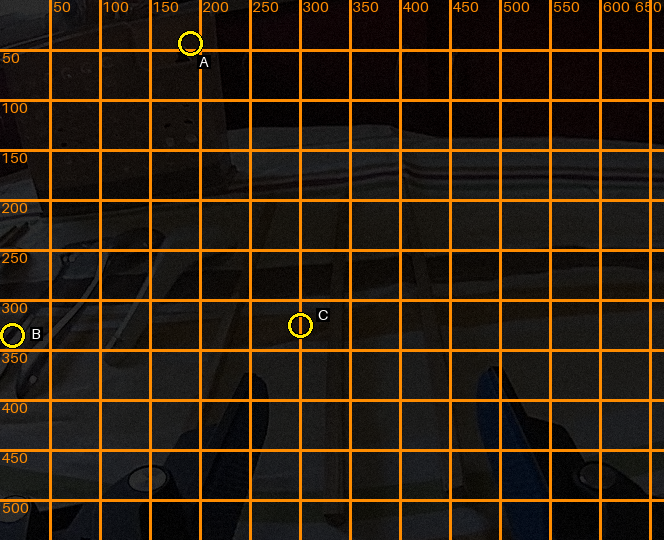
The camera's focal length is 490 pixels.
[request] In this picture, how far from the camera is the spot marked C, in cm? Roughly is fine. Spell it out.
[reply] Twenty-two centimetres
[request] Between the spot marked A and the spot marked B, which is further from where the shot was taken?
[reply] The spot marked A
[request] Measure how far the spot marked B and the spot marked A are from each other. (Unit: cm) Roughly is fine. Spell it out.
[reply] Twenty-seven centimetres
